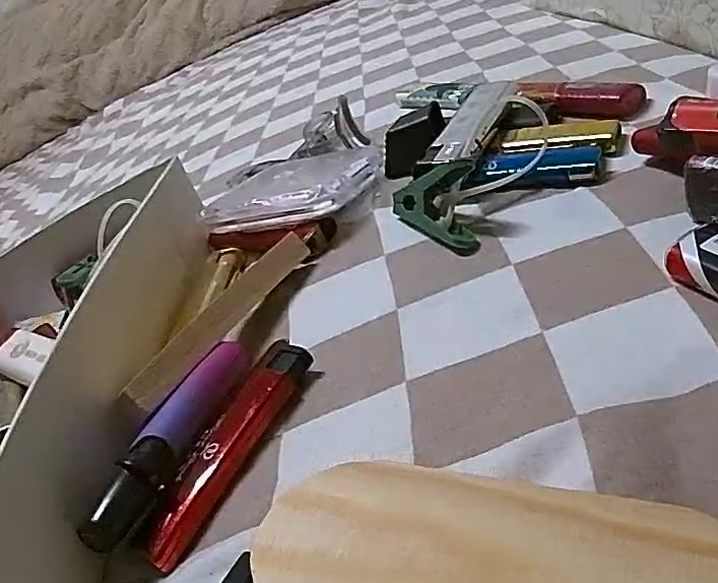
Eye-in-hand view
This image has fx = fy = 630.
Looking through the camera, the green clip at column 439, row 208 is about 23.0 centimeters away.
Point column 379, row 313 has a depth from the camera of 20.6 centimeters.
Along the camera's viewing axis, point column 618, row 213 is 19.9 centimeters out.
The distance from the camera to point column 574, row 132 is 24.5 centimeters.
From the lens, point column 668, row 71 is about 28.6 centimeters away.
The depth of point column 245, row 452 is 17.4 centimeters.
